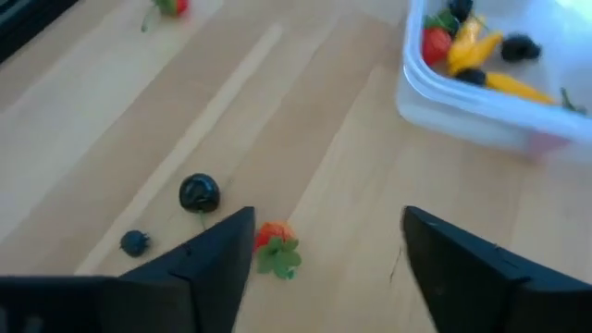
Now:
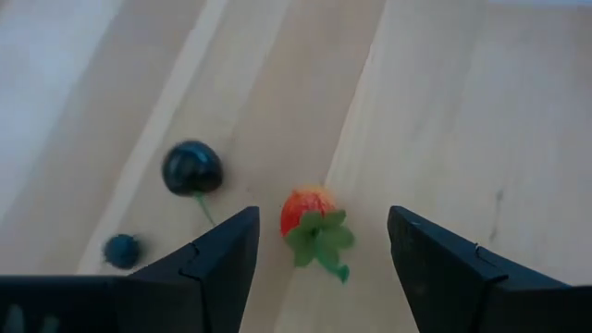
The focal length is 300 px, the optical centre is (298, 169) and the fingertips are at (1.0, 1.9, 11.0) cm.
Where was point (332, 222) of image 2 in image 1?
[288, 247]
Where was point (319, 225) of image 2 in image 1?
[280, 247]
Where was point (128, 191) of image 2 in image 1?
[146, 200]
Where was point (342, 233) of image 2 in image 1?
[293, 256]
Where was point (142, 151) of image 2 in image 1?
[162, 173]
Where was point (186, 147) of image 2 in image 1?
[198, 177]
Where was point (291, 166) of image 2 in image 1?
[268, 204]
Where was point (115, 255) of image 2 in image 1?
[129, 243]
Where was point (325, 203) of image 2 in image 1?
[286, 233]
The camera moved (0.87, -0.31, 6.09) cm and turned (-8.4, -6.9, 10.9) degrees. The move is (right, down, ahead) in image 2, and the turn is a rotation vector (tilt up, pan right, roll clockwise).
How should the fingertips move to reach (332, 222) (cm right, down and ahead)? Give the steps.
In image 1: (288, 247)
Lens distortion: small
With the camera's turn undone = (288, 247) rotated by (8.4, 6.9, -10.9) degrees = (334, 199)
Shift in y = 199 − 222 = -23 px
Pixels from centre = 199 − 169 = 30 px
Depth = (focal length × move down − pixels from centre × move ahead) / shift = (300 × (-0.31) − 30 × 6.09) / (-23) = (-93 − 182.7) / (-23) = -275.7 / (-23) = 12.0 cm
Right of the camera = (x − centre x) × depth / focal length = (332 − 298) × 12.0 / 300 = 1.4 cm
Down from the camera = (y − centre y) × depth / focal length = (222 − 169) × 12.0 / 300 = 2.1 cm
From the fingertips = (right, down, depth) − fingertips = (1.4, 2.1, 12.0) − (1.0, 1.9, 11.0) = (0.4, 0.2, 1.0) cm
Between the fingers? maybe
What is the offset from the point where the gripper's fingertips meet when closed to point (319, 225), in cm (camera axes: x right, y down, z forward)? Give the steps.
In image 1: (280, 247)
Lens distortion: small
With the camera's turn undone = (280, 247) rotated by (8.4, 6.9, -10.9) degrees = (327, 200)
Shift in y = 200 − 225 = -25 px
Pixels from centre = 200 − 169 = 31 px
Depth = (focal length × move down − pixels from centre × move ahead) / shift = (300 × (-0.31) − 31 × 6.09) / (-25) = (-93 − 188.79) / (-25) = -281.79 / (-25) = 11.3 cm
Right of the camera = (x − centre x) × depth / focal length = (319 − 298) × 11.3 / 300 = 0.8 cm
Down from the camera = (y − centre y) × depth / focal length = (225 − 169) × 11.3 / 300 = 2.1 cm
From the fingertips = (right, down, depth) − fingertips = (0.8, 2.1, 11.3) − (1.0, 1.9, 11.0) = (-0.2, 0.2, 0.3) cm
Between the fingers? yes
